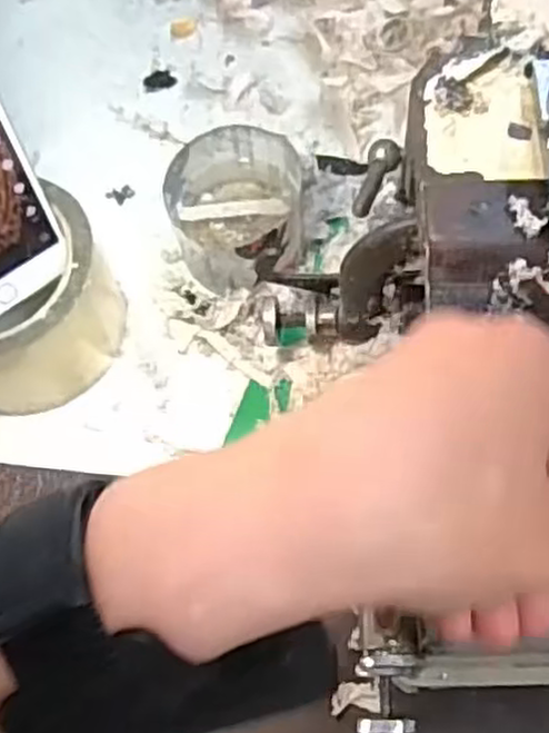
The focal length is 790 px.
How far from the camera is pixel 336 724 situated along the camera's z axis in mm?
340

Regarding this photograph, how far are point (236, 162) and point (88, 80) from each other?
0.128m

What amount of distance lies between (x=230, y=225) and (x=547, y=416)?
0.270 metres

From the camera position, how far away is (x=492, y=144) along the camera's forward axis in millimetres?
294

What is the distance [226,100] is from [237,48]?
0.039 meters

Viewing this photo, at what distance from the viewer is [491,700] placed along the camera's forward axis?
1.110ft

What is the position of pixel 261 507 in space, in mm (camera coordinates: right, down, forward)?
(-2, 28, 151)

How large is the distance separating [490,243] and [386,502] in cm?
15.3

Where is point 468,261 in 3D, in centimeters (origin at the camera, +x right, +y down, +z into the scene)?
(6.8, -3.4, 27.7)

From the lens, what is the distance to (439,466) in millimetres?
154

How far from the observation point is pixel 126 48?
51.4 cm

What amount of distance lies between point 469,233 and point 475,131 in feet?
0.139

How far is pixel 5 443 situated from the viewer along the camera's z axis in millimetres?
410

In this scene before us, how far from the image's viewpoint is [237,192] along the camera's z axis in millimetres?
438

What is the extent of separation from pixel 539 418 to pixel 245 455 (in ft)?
0.218

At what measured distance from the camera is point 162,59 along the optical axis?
0.509m

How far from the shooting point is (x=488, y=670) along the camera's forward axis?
0.327 metres

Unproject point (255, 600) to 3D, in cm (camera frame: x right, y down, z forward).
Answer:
(-0.3, 4.5, 14.7)
